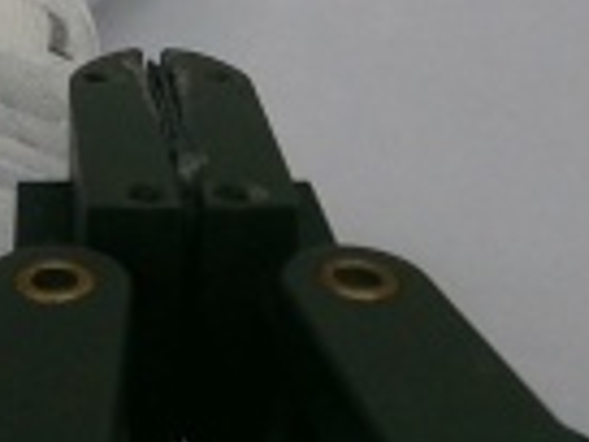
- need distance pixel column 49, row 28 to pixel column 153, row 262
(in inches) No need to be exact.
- Around 4 in
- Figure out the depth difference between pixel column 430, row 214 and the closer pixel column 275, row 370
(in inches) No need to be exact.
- Around 4 in
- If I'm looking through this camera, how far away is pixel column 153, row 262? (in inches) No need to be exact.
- Around 3 in
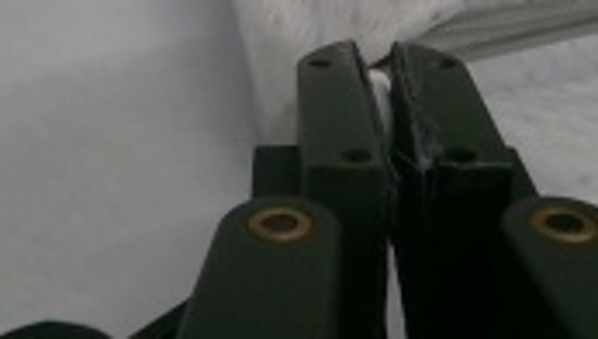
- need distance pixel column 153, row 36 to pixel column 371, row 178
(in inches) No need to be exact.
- Around 3 in
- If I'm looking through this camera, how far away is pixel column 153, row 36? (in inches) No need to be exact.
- Around 6 in
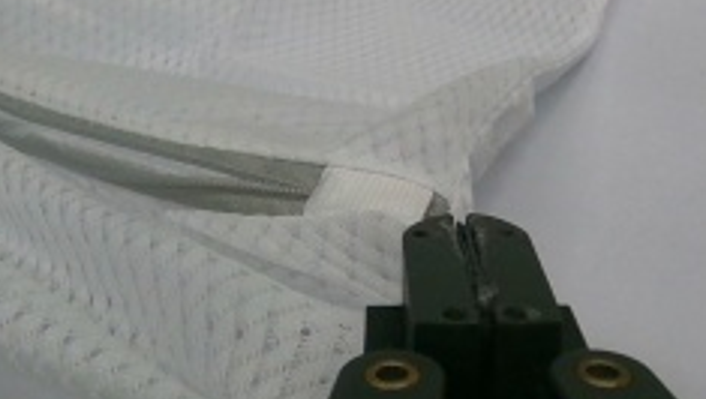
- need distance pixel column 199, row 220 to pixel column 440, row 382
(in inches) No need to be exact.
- Around 6 in
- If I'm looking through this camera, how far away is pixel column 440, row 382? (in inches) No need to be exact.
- Around 3 in
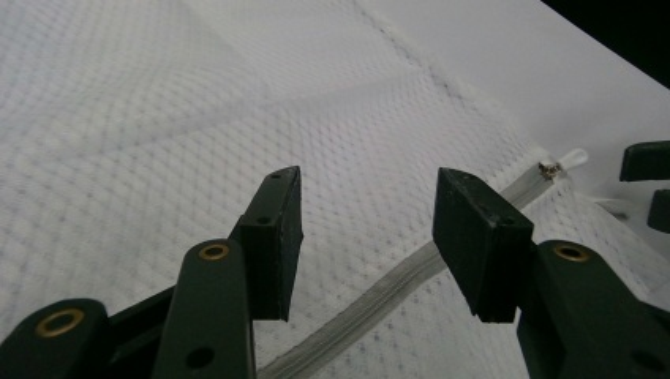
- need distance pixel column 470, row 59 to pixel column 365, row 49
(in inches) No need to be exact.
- Around 4 in
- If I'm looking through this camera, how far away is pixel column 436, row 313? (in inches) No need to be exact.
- Around 6 in
